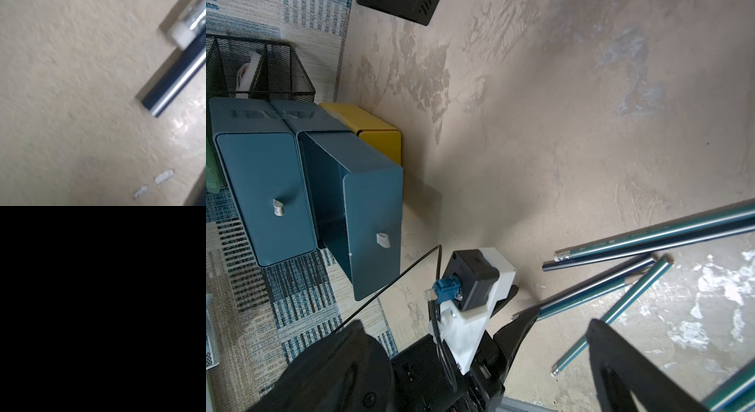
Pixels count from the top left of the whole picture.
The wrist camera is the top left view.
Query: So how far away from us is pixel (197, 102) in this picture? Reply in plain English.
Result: The camera is separated from pixel (197, 102) by 8.0 centimetres.
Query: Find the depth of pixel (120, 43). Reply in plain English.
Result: Looking through the camera, pixel (120, 43) is about 7.6 centimetres away.
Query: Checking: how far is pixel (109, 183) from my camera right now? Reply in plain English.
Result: The z-distance from the camera to pixel (109, 183) is 8.8 centimetres.
